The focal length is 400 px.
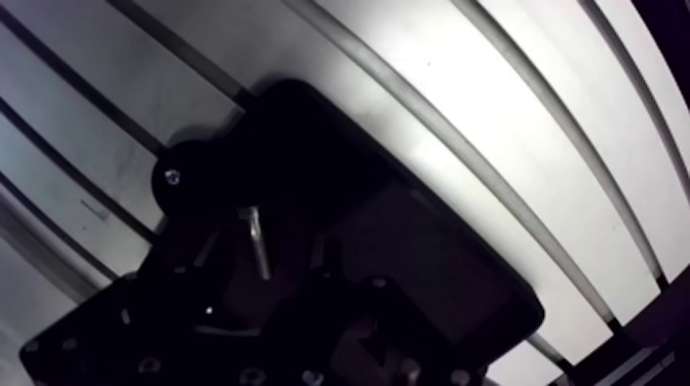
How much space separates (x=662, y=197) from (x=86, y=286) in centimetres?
38.6

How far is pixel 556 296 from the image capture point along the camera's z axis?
21.9 cm

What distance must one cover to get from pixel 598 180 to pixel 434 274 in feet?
0.353

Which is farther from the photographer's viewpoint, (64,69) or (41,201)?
(41,201)

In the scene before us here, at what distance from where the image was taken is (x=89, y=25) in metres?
0.155

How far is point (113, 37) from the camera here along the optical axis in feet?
0.520

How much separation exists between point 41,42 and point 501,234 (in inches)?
11.02

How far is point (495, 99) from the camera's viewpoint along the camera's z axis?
16.9 centimetres

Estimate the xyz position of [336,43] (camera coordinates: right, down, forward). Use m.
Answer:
(-0.002, -0.071, 0.165)

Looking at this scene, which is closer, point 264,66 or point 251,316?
point 264,66

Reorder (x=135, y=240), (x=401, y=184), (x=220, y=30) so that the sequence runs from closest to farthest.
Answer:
(x=220, y=30)
(x=401, y=184)
(x=135, y=240)

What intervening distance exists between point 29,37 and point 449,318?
0.299 m

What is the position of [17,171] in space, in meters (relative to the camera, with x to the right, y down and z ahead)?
(-0.209, -0.021, 0.190)

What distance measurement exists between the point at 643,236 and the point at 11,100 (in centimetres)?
41.0

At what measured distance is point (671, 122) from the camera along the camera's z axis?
16.6 cm

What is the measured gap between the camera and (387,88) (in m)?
0.173

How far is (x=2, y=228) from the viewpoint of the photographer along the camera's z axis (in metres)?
0.198

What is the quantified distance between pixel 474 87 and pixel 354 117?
5.7 centimetres

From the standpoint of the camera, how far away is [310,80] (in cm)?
16.9

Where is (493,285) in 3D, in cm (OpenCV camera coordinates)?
(8.6, 4.7, 20.8)

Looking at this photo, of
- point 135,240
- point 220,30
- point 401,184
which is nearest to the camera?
point 220,30

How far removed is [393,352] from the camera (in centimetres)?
9.9
